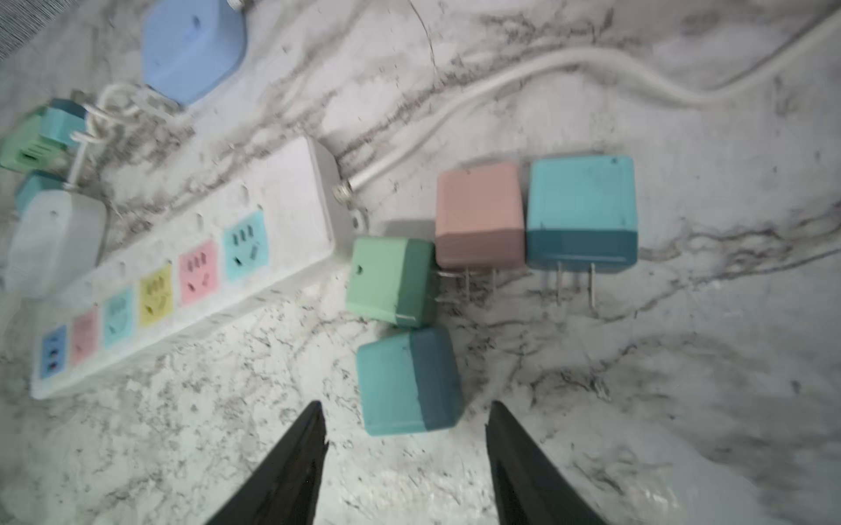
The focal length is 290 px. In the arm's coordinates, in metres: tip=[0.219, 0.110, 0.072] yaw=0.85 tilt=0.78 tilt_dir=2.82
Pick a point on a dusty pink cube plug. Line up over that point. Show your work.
Dusty pink cube plug: at (480, 225)
Spot straight below the gripper: (446, 395)
Offset right in the picture ≈ 0.019 m
Offset up in the picture ≈ 0.074 m
Picture right, in the arm's axes = (cos(yaw), sin(yaw)) = (cos(0.85), sin(0.85)) = (0.660, 0.751)
Picture up, in the arm's axes = (-sin(yaw), cos(yaw)) = (-0.751, 0.660)
Move = offset right × picture right + offset up × picture up = 0.019 × (0.660, 0.751) + 0.074 × (-0.751, 0.660) = (-0.043, 0.063) m
Goal = tip + move = (0.219, 0.110) + (-0.043, 0.063) = (0.176, 0.173) m
Length of the move = √((-0.043)² + 0.063²) = 0.076 m
Lined up before the move (within 0.02 m)? 0.076 ≥ 0.02, so no
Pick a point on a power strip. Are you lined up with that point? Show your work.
Power strip: at (267, 232)
Spot straight below the gripper: (446, 395)
Offset right in the picture ≈ -0.109 m
Offset up in the picture ≈ 0.081 m
Picture right, in the arm's axes = (cos(yaw), sin(yaw)) = (cos(0.85), sin(0.85)) = (0.660, 0.751)
Picture up, in the arm's axes = (-sin(yaw), cos(yaw)) = (-0.751, 0.660)
Move = offset right × picture right + offset up × picture up = -0.109 × (0.660, 0.751) + 0.081 × (-0.751, 0.660) = (-0.133, -0.028) m
Goal = tip + move = (0.219, 0.110) + (-0.133, -0.028) = (0.086, 0.082) m
Length of the move = √((-0.133)² + (-0.028)²) = 0.136 m
Lined up (within 0.02 m)? 0.136 ≥ 0.02, so no
